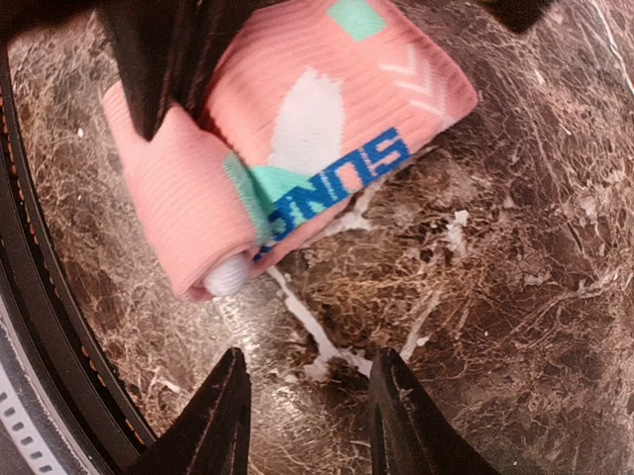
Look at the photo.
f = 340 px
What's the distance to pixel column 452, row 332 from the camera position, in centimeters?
approximately 13.2 centimeters

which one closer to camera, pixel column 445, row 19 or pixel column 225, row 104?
pixel column 225, row 104

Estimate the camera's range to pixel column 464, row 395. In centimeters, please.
approximately 13.2 centimeters

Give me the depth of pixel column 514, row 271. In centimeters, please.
approximately 13.1 centimeters

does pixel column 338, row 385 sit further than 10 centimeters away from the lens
yes

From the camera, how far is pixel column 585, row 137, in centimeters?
approximately 12.8 centimeters

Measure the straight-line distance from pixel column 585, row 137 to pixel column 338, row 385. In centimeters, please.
approximately 17.3 centimeters

